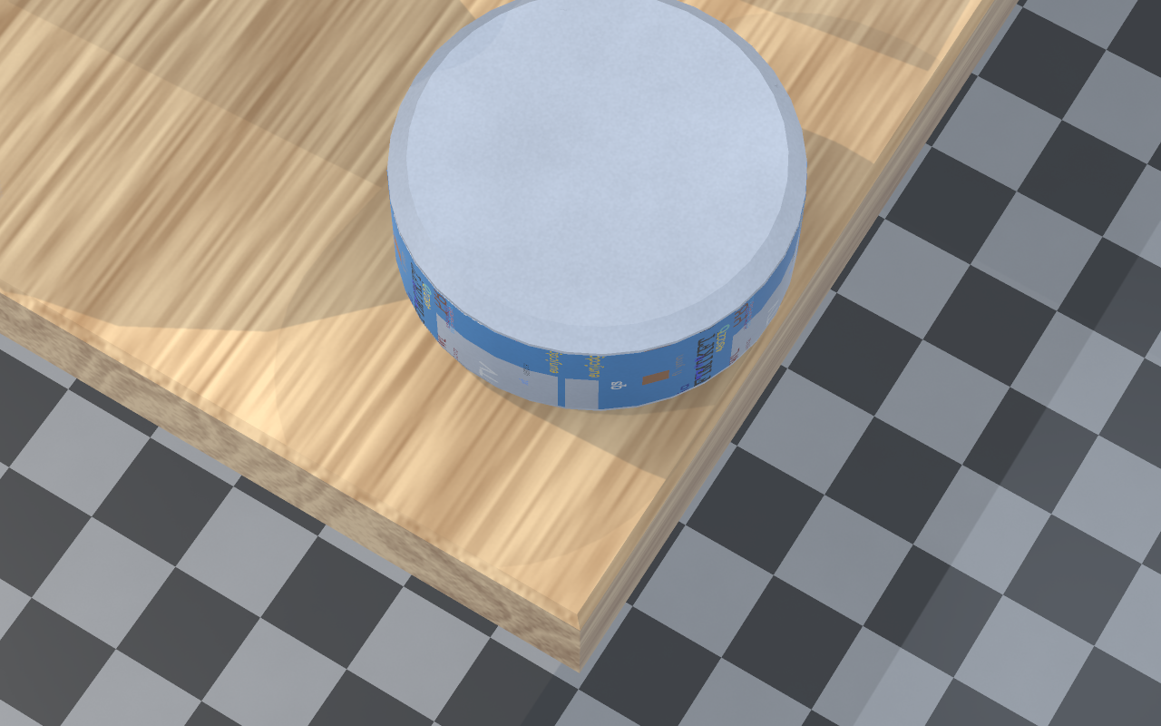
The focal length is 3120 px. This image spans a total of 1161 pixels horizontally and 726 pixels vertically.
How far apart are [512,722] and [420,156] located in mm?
752

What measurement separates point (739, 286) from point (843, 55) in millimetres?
84

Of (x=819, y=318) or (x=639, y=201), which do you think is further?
(x=819, y=318)

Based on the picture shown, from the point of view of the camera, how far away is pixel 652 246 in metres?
0.620

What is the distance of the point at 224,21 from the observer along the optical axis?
68.2 centimetres

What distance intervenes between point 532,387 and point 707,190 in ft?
0.175

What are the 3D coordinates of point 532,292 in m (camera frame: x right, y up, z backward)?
(-0.009, 0.014, -0.615)

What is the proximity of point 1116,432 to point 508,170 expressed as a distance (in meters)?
0.832

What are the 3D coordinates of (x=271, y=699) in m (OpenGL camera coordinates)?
(-0.134, -0.146, -1.358)

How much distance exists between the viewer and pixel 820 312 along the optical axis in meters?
1.440

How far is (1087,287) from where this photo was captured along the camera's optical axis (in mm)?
1446

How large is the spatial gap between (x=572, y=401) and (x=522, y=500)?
2.2 centimetres

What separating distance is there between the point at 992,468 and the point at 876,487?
0.054m

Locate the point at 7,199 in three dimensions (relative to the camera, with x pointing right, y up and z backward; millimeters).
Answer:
(-122, 35, -663)

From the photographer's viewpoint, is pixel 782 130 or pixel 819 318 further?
pixel 819 318

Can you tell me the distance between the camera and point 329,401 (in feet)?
2.110

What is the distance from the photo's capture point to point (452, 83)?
63.5 centimetres

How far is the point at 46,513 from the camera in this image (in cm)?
139.5

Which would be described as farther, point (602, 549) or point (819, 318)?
point (819, 318)

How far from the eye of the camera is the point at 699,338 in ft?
2.033

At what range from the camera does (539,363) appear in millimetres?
622
